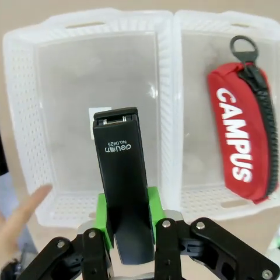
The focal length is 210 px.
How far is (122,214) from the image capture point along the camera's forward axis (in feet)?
0.427

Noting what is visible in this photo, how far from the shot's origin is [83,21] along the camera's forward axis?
21.5 centimetres

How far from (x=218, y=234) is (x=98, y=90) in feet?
0.866

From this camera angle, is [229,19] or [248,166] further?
[248,166]

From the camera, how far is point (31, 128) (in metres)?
0.279

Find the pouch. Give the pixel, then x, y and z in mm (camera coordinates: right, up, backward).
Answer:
(240, 134), at (148, 8, -288)

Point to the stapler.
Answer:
[122,175]

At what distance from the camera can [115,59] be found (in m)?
0.292

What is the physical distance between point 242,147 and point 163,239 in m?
0.250

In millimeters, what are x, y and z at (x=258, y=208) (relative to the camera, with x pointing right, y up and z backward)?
(200, -112, -304)

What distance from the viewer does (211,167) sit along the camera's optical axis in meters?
0.354

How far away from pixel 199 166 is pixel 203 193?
0.153ft

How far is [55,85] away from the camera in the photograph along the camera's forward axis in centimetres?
29.8

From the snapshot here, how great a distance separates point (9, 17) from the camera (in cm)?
25.6

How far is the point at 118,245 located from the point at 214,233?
0.242ft

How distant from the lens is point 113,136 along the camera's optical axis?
0.399 feet

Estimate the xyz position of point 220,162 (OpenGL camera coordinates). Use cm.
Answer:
(14.2, -4.0, -35.2)

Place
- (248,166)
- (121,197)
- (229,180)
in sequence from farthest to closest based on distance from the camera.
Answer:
(229,180), (248,166), (121,197)

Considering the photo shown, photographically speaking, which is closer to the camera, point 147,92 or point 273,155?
point 273,155
